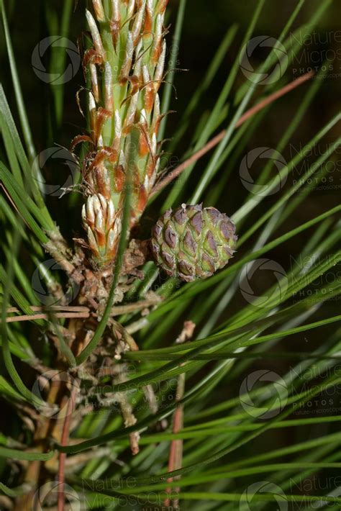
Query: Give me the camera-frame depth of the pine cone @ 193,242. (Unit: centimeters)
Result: Looks like 17.9 cm.
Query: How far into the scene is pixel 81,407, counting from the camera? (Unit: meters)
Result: Pixel 81,407 sits about 0.205 m away.
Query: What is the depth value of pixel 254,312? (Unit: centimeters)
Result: Looks like 19.6 cm.
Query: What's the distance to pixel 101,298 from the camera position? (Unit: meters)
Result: Close to 0.191 m.
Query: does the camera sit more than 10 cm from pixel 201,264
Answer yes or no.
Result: yes
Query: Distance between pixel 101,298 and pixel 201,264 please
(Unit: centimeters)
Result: Best guess: 2.7 cm.
